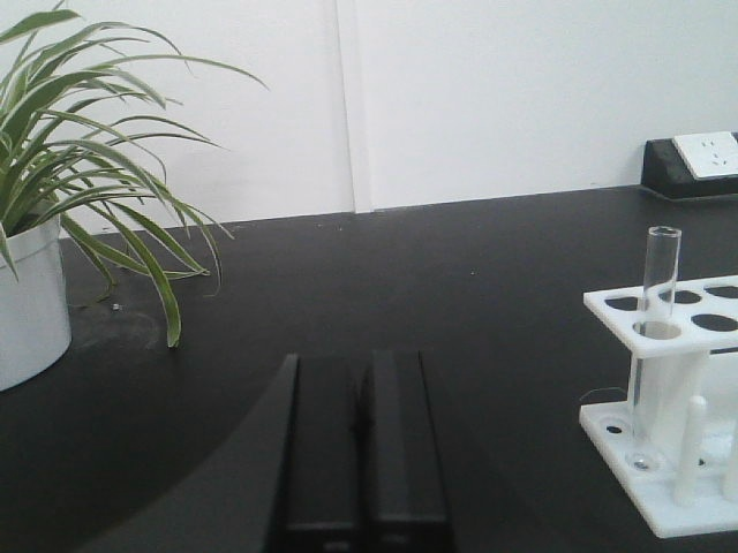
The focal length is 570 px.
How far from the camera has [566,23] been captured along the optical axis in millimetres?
799

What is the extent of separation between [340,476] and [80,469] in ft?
1.190

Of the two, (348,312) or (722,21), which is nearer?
(348,312)

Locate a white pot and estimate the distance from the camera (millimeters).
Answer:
(29,317), 474 millimeters

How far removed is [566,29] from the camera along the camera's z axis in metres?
0.801

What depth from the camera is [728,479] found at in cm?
30.9

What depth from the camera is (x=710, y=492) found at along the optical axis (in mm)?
314

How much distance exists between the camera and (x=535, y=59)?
81.4cm

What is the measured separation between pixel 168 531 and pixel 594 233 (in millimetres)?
717

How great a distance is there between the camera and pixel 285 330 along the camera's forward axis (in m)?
0.535

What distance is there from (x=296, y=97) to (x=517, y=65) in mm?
317

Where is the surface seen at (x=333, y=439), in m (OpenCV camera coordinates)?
(-0.004, 0.030, 0.091)

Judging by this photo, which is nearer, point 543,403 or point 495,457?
point 495,457

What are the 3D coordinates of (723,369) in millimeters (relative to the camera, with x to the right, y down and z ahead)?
(199, 63, 311)

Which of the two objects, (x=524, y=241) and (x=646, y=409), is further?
(x=524, y=241)

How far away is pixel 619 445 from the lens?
35.0cm

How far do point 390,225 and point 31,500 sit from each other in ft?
1.766

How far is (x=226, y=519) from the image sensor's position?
67mm
